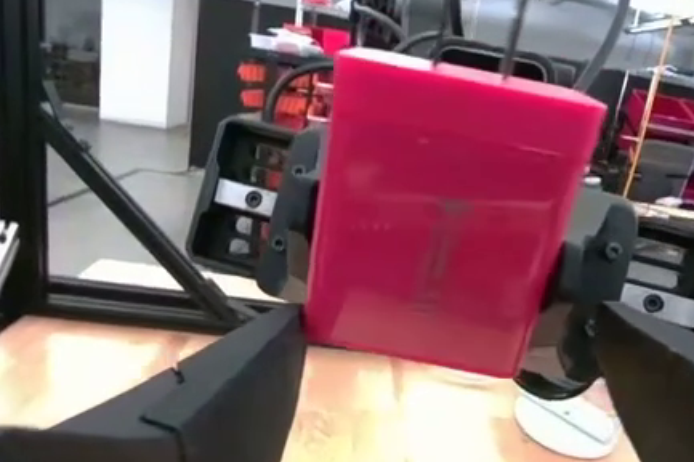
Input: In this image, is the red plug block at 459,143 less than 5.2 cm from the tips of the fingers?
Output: yes
